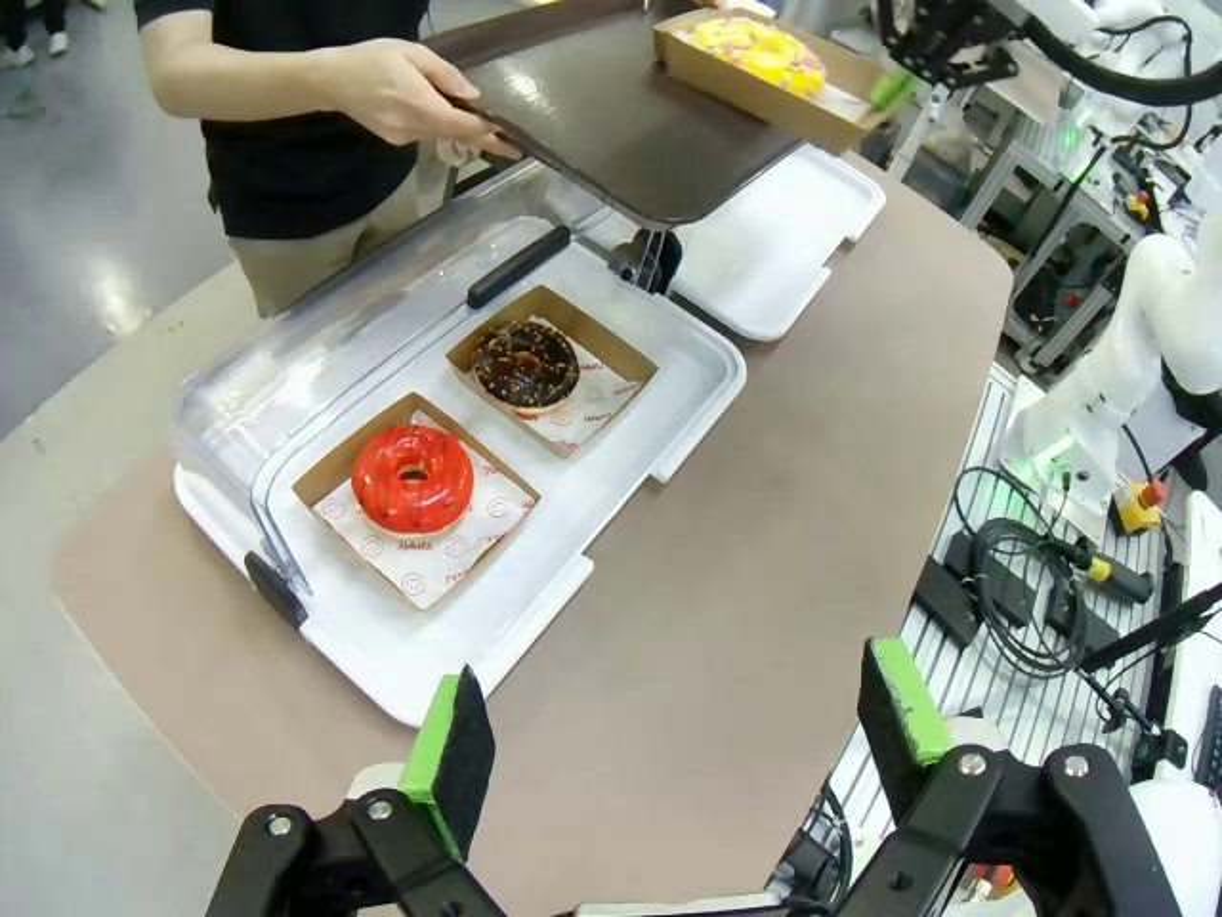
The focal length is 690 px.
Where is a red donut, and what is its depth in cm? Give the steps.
Pixel: (413, 476)
Endpoints: (352, 479), (472, 479)
Size in the image = 472 - 352 = 120 px
True size ~ 9.2 cm
Depth = focal length * true size / size in the image = 690 * 9.2 / 120 = 52.9 cm
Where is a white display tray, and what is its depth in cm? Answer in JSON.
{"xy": [392, 648], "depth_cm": 45.9}
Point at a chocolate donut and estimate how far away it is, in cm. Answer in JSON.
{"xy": [524, 362], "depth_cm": 59.2}
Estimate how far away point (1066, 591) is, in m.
0.81
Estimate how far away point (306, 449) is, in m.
0.51
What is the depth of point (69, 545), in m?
0.44
